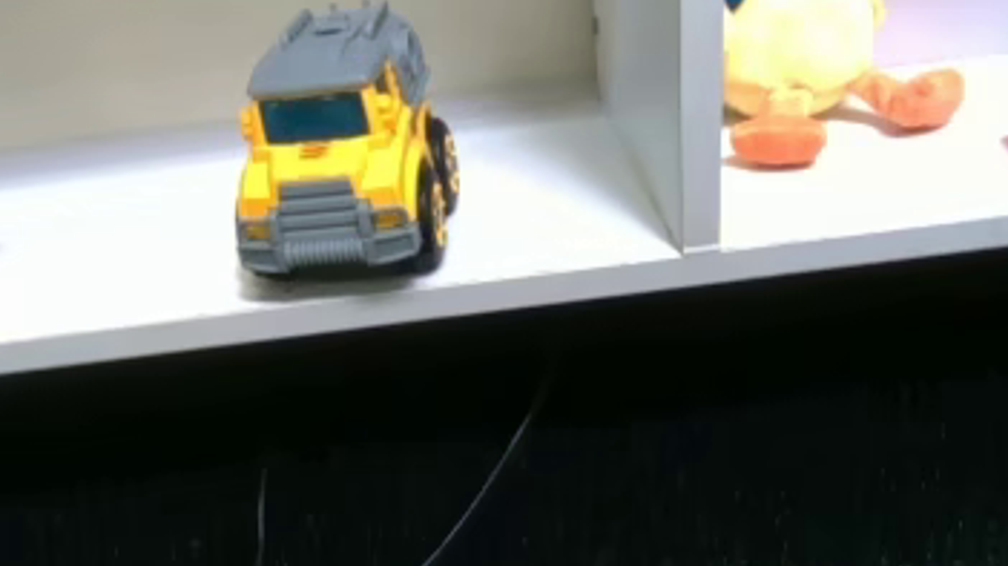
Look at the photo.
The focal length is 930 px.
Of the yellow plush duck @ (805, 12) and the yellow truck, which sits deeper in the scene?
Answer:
the yellow plush duck
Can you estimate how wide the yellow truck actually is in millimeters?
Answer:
approx. 69 mm
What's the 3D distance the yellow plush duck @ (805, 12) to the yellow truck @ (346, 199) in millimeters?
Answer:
approx. 188 mm
